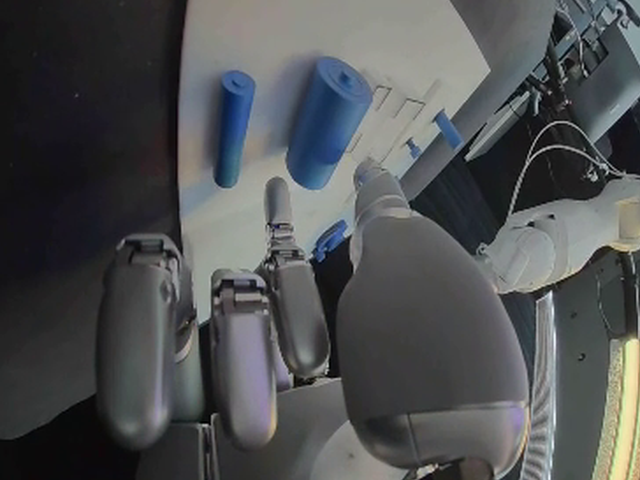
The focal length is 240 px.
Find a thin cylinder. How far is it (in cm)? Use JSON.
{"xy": [231, 125], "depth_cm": 8.9}
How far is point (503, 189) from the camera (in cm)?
222.0
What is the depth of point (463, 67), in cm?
21.2
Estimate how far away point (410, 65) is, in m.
0.158
